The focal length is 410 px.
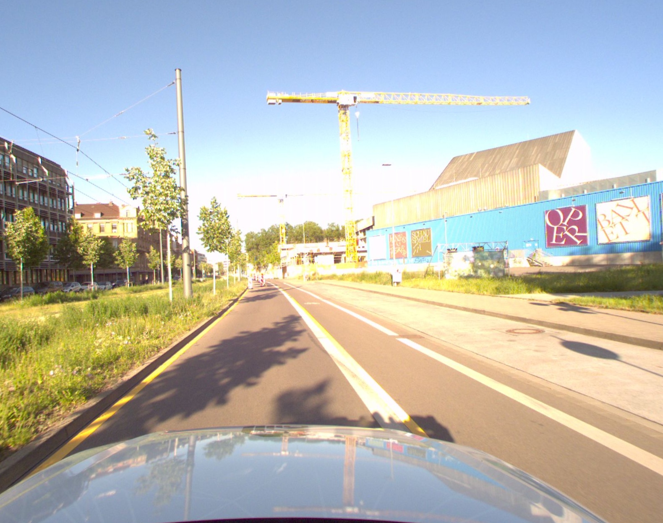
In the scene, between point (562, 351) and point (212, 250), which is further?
point (212, 250)

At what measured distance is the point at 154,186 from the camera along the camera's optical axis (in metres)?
12.5

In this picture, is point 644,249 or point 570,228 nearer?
point 644,249

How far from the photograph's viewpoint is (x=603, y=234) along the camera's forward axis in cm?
4833

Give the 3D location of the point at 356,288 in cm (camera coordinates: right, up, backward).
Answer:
(161, -202, -3144)

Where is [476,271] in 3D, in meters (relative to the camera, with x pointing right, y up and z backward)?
(9.79, -0.71, -30.55)

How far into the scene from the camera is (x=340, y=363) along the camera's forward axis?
679 centimetres

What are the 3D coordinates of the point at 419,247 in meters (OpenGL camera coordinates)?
(13.54, 2.14, -69.34)

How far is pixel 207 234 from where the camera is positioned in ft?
79.2

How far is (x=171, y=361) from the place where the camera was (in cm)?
666

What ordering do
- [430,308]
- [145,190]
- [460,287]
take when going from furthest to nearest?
[460,287]
[430,308]
[145,190]

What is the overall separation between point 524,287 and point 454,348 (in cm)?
1110

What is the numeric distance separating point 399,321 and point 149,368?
820 cm

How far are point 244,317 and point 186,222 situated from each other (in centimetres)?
530

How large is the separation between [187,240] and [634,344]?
46.4 ft

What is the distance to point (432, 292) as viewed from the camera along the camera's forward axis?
21.0 m

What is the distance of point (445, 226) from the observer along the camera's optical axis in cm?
6504

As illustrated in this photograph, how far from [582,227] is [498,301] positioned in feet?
134

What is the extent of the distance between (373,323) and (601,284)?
10.7 metres

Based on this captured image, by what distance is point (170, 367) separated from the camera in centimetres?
636

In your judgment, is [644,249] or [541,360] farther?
[644,249]

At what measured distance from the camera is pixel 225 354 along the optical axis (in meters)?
7.42

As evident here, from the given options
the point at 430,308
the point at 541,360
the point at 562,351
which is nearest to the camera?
the point at 541,360
